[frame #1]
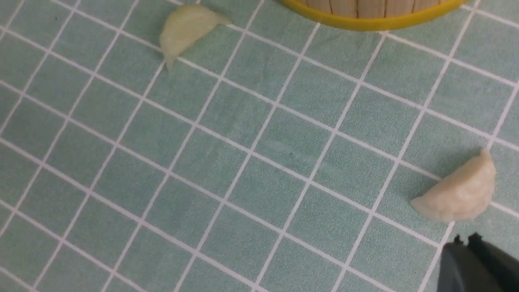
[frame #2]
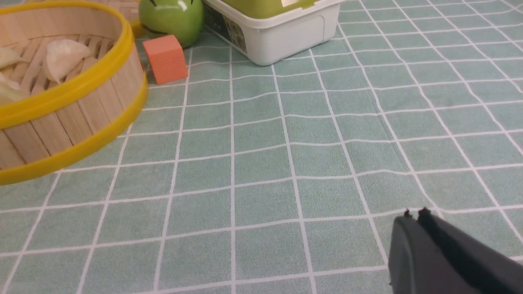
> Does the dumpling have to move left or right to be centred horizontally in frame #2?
right
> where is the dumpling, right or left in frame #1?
right
